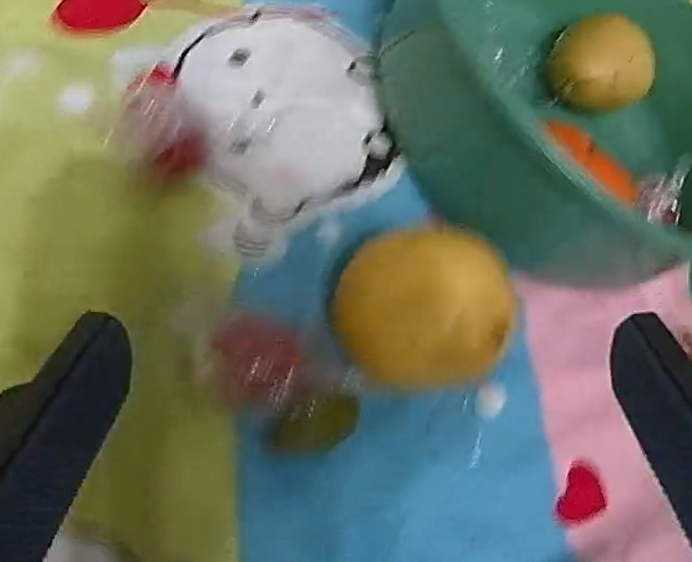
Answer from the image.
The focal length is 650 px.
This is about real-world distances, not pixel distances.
dist point (235, 444) to point (65, 41): 15.7 centimetres
dist point (620, 432) to point (144, 306): 19.3 centimetres
dist point (82, 121) to point (191, 344): 8.6 centimetres
point (65, 41) depth from viewpoint: 21.4 centimetres
point (191, 344) depth from viewpoint: 19.5 centimetres
point (620, 432) range from camera: 25.0 centimetres
depth of point (235, 444): 18.8 centimetres
